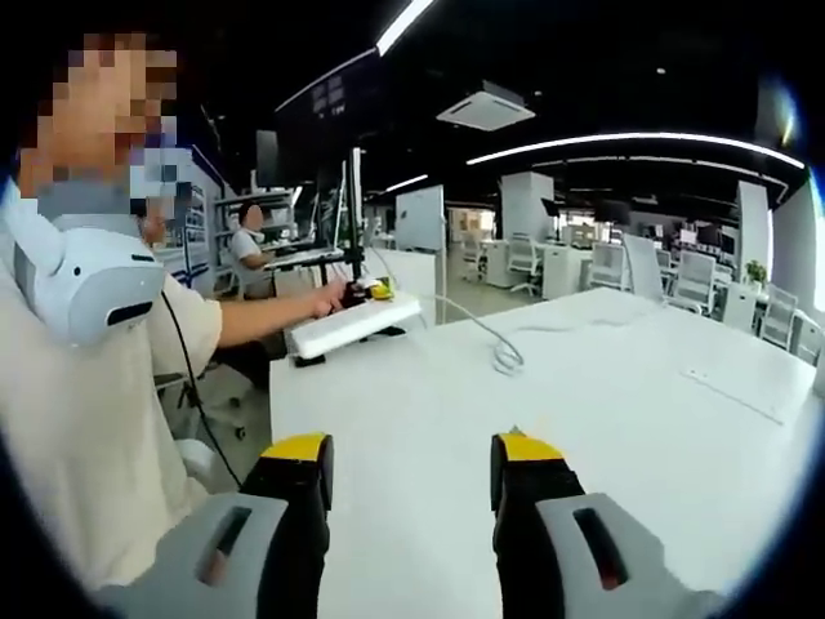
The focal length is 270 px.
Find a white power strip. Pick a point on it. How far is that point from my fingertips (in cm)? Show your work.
Where the fingertips would meet: at (434, 425), depth ≈ 12.8 cm
White power strip: at (351, 325), depth ≈ 44.3 cm
Forward = object depth − fingertip depth = 44.3 − 12.8 = 31.5 cm
Right of the fingertips ≈ -11.2 cm
Down from the fingertips ≈ -3.6 cm
Total distance = √(forward² + right² + down²) = √(31.5² + (-11.2)² + (-3.6)²) = 33.6 cm
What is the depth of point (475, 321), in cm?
59.8
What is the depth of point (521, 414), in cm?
29.0
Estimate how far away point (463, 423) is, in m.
0.284
